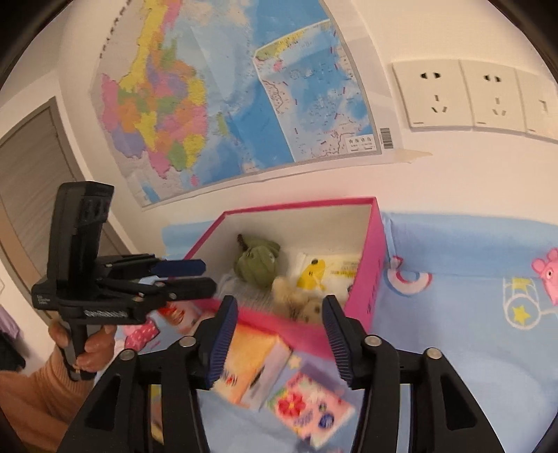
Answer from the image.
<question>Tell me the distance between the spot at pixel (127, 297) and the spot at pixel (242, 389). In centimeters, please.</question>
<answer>Close to 13.7 cm.</answer>
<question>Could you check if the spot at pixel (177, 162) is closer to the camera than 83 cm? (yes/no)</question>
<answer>Yes</answer>
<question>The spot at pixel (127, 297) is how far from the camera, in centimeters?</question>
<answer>Its depth is about 11.8 cm.</answer>
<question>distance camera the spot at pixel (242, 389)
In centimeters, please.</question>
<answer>I'd estimate 17.4 cm.</answer>
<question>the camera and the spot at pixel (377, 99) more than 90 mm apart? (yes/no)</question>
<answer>Yes</answer>
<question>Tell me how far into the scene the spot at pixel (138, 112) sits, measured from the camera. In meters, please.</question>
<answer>Somewhere near 0.395 m.</answer>
